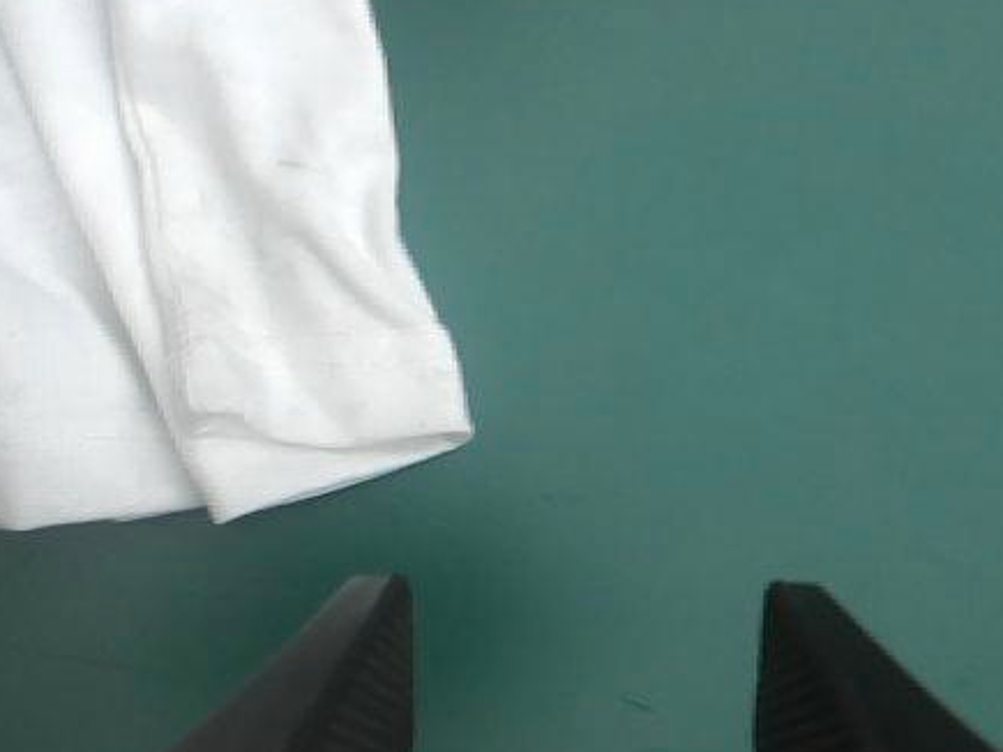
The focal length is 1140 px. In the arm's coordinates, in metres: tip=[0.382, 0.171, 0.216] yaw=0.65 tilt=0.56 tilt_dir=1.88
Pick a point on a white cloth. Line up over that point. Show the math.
White cloth: pixel (118, 151)
Spot straight below the gripper: (458, 601)
Offset right in the picture ≈ -0.074 m
Offset up in the picture ≈ 0.091 m
Picture right, in the arm's axes = (cos(yaw), sin(yaw)) = (cos(0.65), sin(0.65)) = (0.796, 0.605)
Picture up, in the arm's axes = (-sin(yaw), cos(yaw)) = (-0.605, 0.796)
Move = offset right × picture right + offset up × picture up = -0.074 × (0.796, 0.605) + 0.091 × (-0.605, 0.796) = (-0.114, 0.028) m
Target = tip + move = (0.382, 0.171) + (-0.114, 0.028) = (0.268, 0.199) m
Length of the move = √((-0.114)² + 0.028²) = 0.117 m
Already lined up (within 0.02 m)? 0.117 ≥ 0.02, so no
